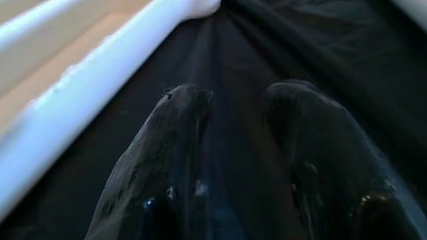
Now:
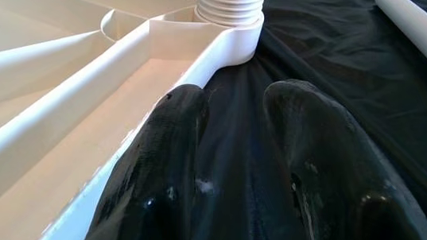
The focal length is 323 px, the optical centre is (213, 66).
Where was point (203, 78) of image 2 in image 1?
[162, 29]
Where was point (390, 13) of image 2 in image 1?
out of view
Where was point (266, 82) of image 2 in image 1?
[232, 30]
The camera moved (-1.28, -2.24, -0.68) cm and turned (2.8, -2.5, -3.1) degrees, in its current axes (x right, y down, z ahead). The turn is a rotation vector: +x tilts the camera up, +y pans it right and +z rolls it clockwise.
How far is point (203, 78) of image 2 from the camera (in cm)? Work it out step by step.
In image 1: (162, 29)
Lens distortion: small
Corrected for the turn = (162, 29) rotated by (-2.8, 2.5, 3.1) degrees = (178, 43)
Shift in y = 43 - 78 = -35 px
Pixels from centre = 43 - 66 = -23 px
Depth = (focal length · move down - pixels from centre · move ahead) / shift = (323 · (-2.24) - (-23) · (-0.68)) / (-35) = (-723.52 - 15.64) / (-35) = -739.16 / (-35) = 21.1 cm
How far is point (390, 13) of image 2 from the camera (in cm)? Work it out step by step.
In image 1: out of view, so can't triangulate
Estimated depth ≈ 32.2 cm
